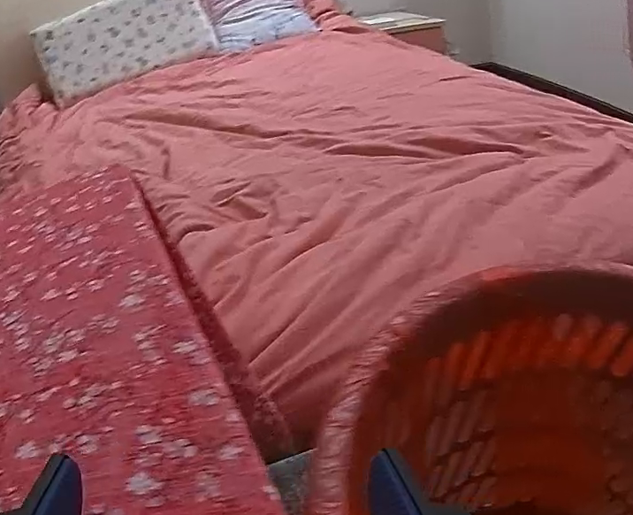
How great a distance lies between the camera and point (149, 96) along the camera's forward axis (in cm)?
168.7

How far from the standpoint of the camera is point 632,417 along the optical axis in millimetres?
312

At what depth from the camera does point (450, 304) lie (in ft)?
0.936

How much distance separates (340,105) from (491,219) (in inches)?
26.24

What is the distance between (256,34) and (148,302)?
1.947 m

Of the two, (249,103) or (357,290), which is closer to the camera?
(357,290)

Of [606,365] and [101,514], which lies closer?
[101,514]

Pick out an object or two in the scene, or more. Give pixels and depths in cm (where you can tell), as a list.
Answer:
- orange mesh basket (625, 455)
- salmon duvet (405, 172): 98.2 cm

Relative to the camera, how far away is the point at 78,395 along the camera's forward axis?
24.2cm

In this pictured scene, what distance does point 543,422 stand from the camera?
343 mm

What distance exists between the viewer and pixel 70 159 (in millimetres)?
1304

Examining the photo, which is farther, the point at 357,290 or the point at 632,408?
the point at 357,290

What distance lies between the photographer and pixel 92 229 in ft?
1.282

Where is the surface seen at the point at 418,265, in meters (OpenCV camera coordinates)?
(0.137, 0.009, 0.723)

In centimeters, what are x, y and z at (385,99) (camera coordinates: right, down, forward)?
(18.1, -40.1, 134.5)

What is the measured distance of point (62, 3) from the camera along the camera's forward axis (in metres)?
1.825

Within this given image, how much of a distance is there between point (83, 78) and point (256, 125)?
0.924 meters

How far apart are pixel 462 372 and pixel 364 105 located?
1107 mm
